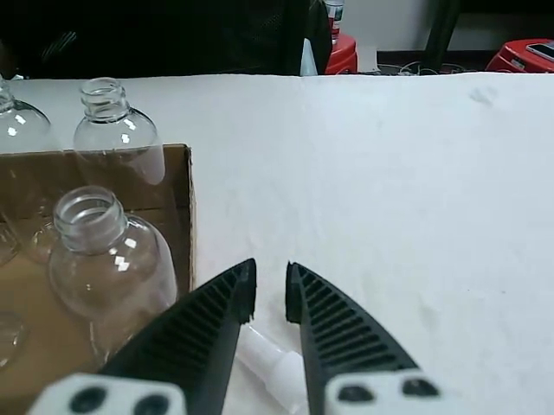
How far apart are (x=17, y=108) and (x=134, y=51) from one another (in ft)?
1.39

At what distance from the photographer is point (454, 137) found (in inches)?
15.02

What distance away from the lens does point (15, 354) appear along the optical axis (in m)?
0.21

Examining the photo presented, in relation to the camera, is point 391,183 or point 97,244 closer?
point 97,244

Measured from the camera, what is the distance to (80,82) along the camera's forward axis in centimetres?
42.6

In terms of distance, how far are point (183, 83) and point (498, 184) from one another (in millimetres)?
333

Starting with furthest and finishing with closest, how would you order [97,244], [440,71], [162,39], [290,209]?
[440,71]
[162,39]
[290,209]
[97,244]

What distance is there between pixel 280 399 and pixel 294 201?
152 millimetres

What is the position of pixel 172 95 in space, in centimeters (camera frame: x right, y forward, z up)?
(-12.1, 41.7, 12.0)

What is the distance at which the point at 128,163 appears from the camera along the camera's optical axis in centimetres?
20.6

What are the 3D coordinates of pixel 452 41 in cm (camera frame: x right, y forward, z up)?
(92.4, 218.6, 93.3)

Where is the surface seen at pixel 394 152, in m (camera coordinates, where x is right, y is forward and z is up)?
(0.100, 0.361, 0.051)

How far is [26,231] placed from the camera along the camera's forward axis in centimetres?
26.4

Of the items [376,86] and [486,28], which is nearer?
[376,86]

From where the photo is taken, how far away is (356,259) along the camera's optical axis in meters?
0.27

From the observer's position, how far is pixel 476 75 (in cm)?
47.7

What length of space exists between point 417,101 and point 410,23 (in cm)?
192.1

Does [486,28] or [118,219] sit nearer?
[118,219]

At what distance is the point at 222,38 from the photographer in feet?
1.93

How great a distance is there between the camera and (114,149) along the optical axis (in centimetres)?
19.9

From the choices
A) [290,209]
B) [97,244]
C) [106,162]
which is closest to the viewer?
[97,244]

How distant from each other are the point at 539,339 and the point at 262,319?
16.5cm

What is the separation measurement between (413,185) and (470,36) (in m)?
2.26
